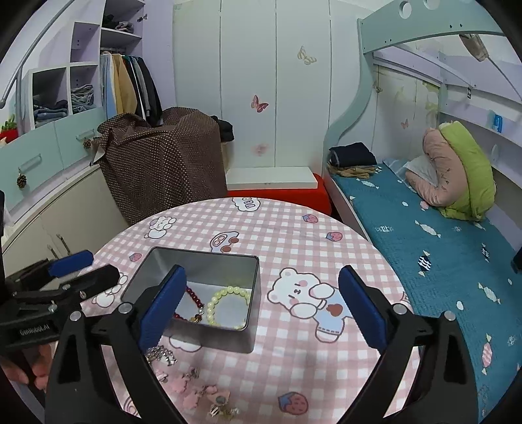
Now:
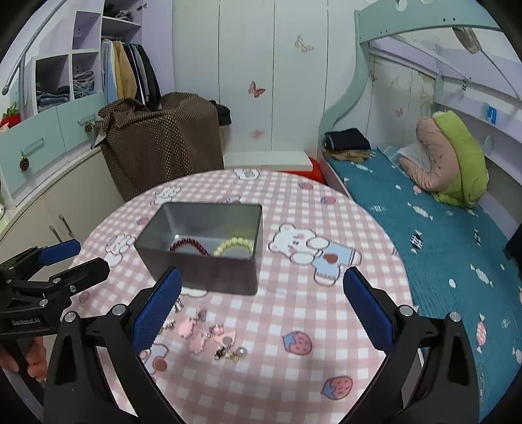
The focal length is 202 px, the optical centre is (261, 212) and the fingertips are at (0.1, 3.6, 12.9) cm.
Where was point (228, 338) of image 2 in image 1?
[222, 397]
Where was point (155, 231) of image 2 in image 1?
[146, 273]
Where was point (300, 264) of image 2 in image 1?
[301, 317]
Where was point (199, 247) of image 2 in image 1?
[192, 295]
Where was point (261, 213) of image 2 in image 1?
[258, 264]
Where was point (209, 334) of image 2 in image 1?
[203, 392]
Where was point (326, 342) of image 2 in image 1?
[324, 403]
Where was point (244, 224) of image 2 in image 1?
[240, 274]
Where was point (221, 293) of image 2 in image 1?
[215, 350]
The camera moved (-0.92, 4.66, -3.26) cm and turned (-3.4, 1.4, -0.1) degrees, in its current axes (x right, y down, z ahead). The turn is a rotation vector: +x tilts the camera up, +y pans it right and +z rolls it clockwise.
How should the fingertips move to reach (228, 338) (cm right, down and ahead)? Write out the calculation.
Same point in image 1: (222, 397)
Lens distortion: too large to triangulate
Depth by eye ≈ 17.8 cm
Right of the camera ≈ -3.3 cm
Down from the camera ≈ 13.1 cm
From the fingertips = (right, down, depth) − fingertips = (-3.3, 13.1, 17.8) − (0.1, 3.6, 12.9) = (-3.4, 9.5, 4.9) cm
Between the fingers? no
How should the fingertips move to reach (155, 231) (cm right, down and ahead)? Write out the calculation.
Same point in image 1: (146, 273)
Lens distortion: too large to triangulate
Depth by eye ≈ 24.5 cm
Right of the camera ≈ -14.2 cm
Down from the camera ≈ 2.6 cm
From the fingertips = (right, down, depth) − fingertips = (-14.2, 2.6, 24.5) − (0.1, 3.6, 12.9) = (-14.3, -1.0, 11.6) cm
Between the fingers? no
